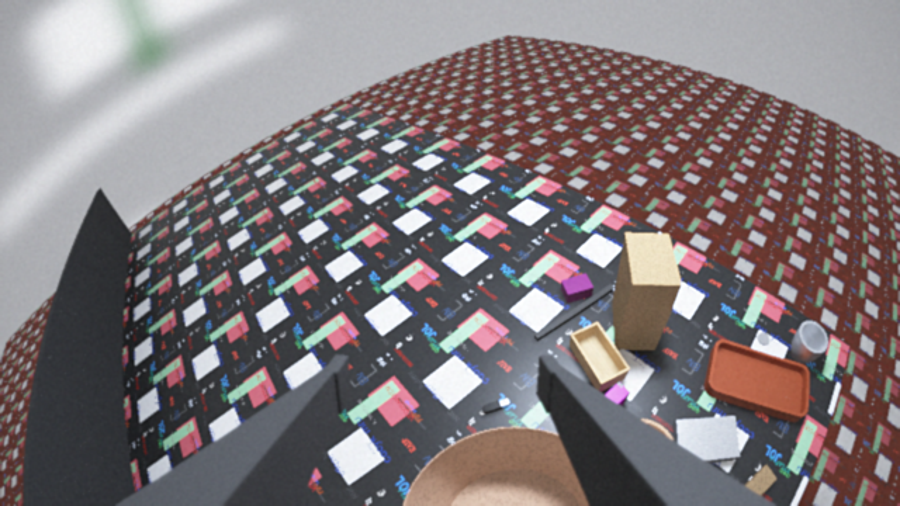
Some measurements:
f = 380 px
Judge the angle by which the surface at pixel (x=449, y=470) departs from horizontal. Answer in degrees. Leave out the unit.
77

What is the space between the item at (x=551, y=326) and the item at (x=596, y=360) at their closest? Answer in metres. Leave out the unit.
0.036

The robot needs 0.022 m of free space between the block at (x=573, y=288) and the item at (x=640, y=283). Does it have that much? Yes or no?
yes

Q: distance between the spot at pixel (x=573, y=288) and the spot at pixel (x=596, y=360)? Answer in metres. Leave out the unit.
0.129

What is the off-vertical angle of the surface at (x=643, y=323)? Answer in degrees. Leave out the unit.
0

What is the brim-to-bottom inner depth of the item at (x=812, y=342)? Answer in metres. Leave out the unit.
0.045

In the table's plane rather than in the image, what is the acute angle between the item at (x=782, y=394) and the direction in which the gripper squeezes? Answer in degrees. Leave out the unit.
34

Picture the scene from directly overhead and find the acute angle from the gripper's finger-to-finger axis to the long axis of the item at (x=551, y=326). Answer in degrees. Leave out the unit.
27

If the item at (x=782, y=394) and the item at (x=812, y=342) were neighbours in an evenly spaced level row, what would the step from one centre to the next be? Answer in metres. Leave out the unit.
0.114

